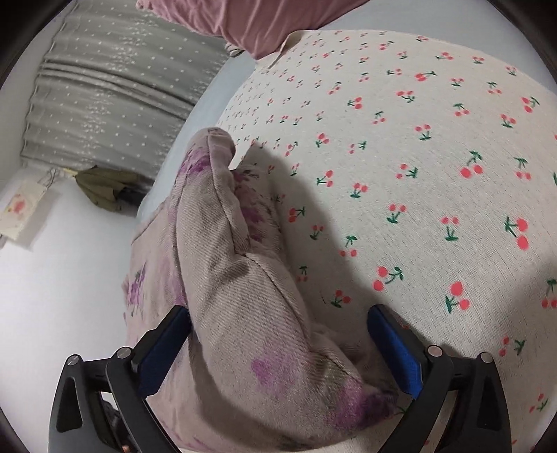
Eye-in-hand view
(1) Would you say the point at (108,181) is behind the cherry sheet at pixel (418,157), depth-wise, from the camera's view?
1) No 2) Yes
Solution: 2)
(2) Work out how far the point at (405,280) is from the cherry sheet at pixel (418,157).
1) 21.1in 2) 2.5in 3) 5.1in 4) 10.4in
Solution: 2)
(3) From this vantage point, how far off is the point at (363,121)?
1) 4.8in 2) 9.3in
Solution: 1)
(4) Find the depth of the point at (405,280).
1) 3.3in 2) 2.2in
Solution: 1)
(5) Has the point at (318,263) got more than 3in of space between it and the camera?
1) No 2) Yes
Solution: 2)
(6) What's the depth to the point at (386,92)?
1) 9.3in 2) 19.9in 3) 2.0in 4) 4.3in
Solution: 4)
